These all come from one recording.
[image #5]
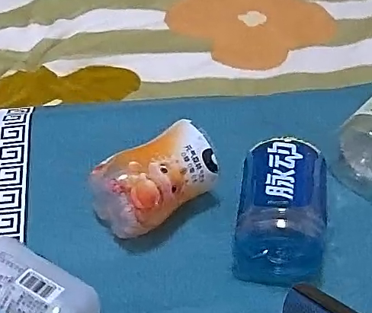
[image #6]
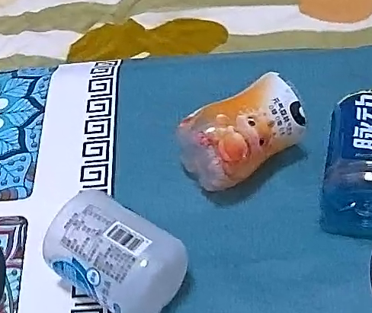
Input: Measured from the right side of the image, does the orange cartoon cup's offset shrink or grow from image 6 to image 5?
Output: grow
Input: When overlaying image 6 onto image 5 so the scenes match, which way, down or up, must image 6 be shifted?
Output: down
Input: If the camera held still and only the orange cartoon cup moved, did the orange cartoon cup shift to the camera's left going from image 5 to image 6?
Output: no
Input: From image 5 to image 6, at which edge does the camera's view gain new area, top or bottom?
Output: bottom
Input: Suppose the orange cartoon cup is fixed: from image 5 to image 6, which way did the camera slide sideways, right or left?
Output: left
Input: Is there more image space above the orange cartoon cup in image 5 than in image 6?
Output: yes
